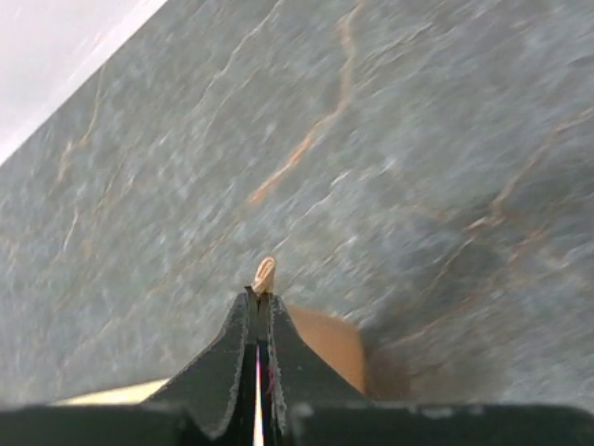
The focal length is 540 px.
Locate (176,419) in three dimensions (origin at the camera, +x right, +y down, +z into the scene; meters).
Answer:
(-0.008, 0.013, 0.034)

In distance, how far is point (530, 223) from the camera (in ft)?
0.67

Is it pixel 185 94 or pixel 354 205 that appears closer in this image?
pixel 354 205

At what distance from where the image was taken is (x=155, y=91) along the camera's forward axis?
1.218ft

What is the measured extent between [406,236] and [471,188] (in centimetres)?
3.4

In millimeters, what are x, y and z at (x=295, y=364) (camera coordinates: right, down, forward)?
(0, 25, 95)

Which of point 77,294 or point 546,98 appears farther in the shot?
point 77,294

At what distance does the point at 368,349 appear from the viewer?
0.24 m

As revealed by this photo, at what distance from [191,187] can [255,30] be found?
0.332ft

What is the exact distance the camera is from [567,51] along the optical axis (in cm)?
20.2

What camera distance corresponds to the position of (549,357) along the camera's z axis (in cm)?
19.6

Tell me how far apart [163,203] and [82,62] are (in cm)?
16.6

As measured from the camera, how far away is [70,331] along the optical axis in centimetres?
42.0

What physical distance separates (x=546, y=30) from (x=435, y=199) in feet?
0.25

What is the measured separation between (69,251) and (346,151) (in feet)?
0.91

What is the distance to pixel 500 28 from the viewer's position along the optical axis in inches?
8.63

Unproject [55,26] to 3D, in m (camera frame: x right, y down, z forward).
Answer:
(-0.180, -0.146, 0.391)

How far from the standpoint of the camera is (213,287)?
12.38 inches

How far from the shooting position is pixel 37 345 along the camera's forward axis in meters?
0.46

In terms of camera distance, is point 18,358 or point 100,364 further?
point 18,358

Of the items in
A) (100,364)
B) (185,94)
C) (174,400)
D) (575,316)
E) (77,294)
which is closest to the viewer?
(174,400)

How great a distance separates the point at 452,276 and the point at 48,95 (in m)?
0.40

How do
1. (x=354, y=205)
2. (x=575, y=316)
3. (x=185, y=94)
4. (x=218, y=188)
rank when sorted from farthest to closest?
(x=185, y=94), (x=218, y=188), (x=354, y=205), (x=575, y=316)
